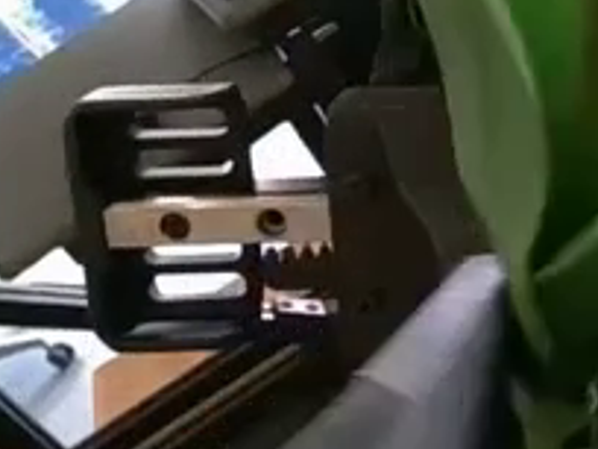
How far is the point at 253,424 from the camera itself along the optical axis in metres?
0.722

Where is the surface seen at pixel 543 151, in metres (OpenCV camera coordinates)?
(0.025, -0.007, 0.094)

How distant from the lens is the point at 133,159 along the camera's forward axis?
0.224 meters

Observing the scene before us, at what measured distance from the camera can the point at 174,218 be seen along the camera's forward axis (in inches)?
8.91

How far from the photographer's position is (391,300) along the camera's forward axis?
20.3 centimetres

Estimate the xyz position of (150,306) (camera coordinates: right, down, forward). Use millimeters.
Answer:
(-33, 19, 236)

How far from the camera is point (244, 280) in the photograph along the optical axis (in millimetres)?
232

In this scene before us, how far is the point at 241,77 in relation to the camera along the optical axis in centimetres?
106.7

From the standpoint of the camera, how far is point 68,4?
327.9cm

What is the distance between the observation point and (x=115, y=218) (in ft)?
0.743

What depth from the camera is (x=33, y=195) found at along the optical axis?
1127 millimetres
